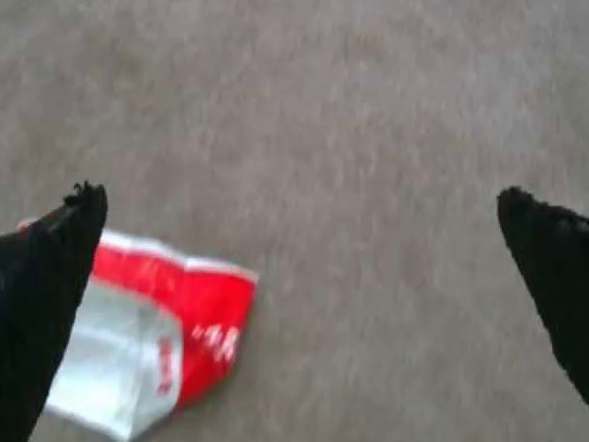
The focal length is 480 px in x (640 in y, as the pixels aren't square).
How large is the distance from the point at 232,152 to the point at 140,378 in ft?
0.535

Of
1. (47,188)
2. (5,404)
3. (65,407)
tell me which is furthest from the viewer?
(47,188)

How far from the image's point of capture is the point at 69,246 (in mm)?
101

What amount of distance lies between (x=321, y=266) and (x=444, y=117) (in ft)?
0.575

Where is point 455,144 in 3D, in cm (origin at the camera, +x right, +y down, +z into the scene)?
(13.9, -5.0, 42.5)

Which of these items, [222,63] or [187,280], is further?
[222,63]

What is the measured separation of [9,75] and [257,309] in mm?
257

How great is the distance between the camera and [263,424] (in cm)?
28.9

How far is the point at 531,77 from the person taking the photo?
485 millimetres

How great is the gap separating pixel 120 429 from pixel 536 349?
0.277 m

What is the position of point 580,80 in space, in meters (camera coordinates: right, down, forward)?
(0.286, -0.106, 0.495)

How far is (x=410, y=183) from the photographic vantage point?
0.396m

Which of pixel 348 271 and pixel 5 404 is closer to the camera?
pixel 5 404

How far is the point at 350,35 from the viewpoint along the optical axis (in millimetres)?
472

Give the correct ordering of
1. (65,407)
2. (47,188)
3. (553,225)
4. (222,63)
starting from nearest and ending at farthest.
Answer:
(553,225) → (65,407) → (47,188) → (222,63)

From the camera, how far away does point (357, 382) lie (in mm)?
311

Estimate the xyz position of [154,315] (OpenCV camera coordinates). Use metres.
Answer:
(-0.075, 0.038, 0.253)

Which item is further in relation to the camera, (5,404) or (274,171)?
(274,171)

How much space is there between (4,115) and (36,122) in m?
0.026

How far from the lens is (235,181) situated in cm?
36.9

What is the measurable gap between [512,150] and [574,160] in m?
0.058

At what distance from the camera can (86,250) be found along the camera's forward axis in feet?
0.359

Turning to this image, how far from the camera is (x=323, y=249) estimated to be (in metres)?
0.353
